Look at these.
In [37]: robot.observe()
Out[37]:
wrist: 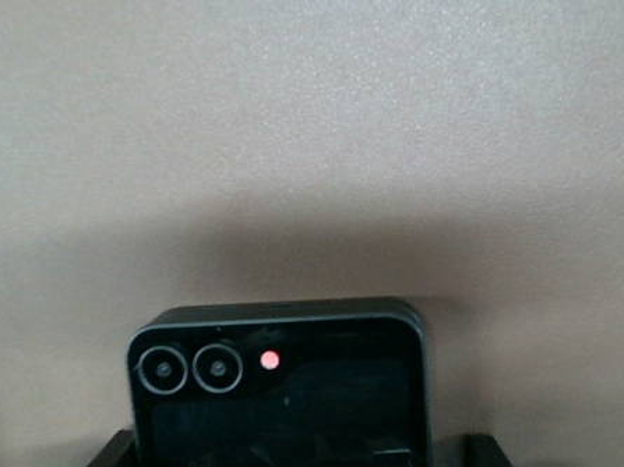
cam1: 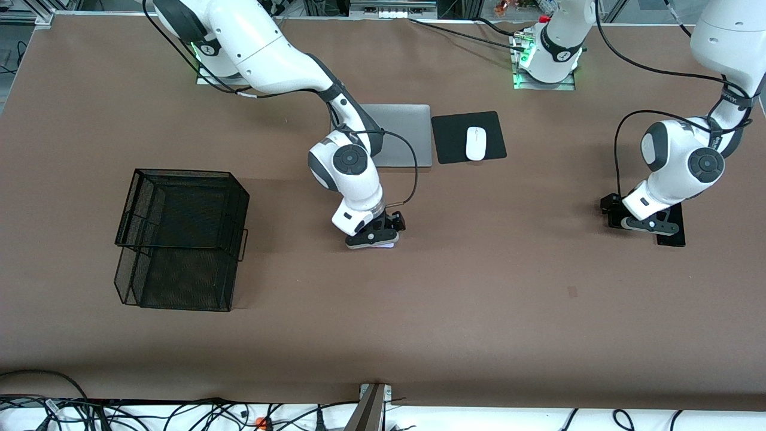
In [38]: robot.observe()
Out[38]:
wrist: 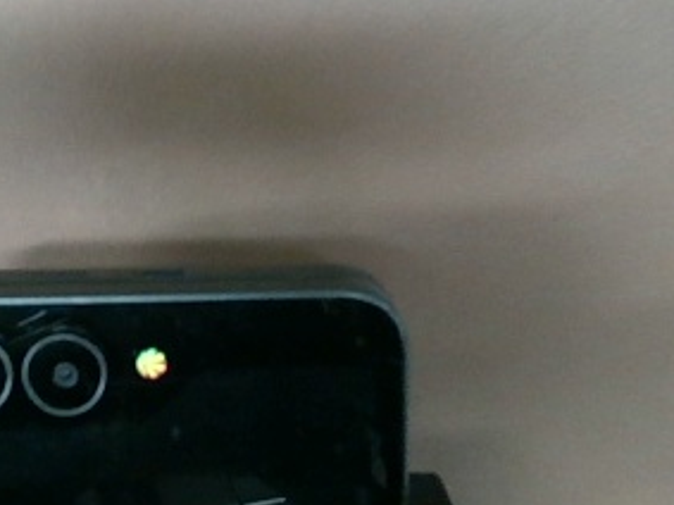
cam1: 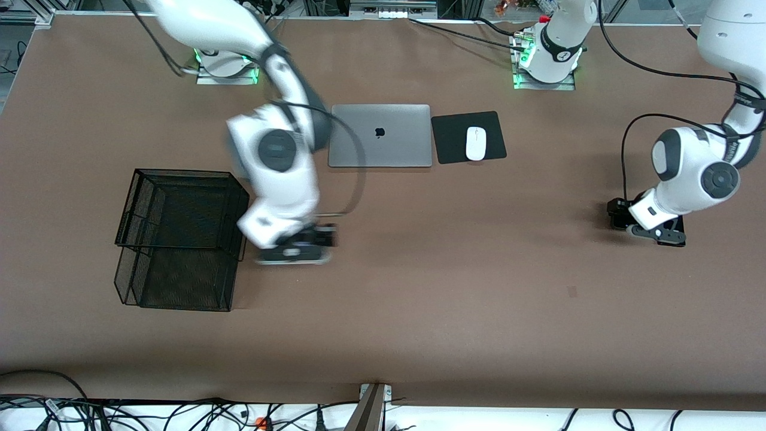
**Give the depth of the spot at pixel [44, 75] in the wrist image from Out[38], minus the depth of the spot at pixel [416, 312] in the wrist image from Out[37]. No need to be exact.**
2 cm

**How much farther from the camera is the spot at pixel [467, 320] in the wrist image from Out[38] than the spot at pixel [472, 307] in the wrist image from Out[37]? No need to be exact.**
4 cm

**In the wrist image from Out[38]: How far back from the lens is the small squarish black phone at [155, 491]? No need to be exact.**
14 cm

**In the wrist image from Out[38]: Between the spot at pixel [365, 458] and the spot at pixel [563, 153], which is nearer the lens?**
the spot at pixel [365, 458]

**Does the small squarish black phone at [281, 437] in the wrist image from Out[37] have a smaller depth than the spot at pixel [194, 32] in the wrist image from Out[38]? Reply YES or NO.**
YES

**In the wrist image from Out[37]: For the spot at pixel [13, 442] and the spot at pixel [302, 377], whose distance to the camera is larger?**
the spot at pixel [13, 442]

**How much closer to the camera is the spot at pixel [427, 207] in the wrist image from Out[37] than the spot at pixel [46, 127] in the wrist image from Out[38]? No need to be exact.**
3 cm

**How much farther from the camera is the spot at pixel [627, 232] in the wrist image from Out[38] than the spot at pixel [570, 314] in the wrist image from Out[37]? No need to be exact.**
4 cm

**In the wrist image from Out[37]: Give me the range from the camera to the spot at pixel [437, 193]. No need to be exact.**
13 cm

